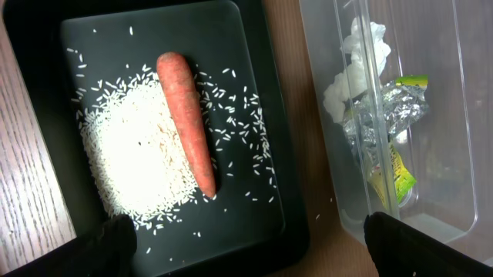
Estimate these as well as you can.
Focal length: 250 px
The real-world width of the carrot located at (173, 69) is close to 1 in.
Of the carrot located at (173, 69) and the black tray located at (252, 241), the one farther from the camera is the black tray.
Measured end to end, the carrot located at (173, 69) is approximately 5 in.
The distance from the black tray located at (252, 241) to the carrot located at (173, 69) is 7 in.
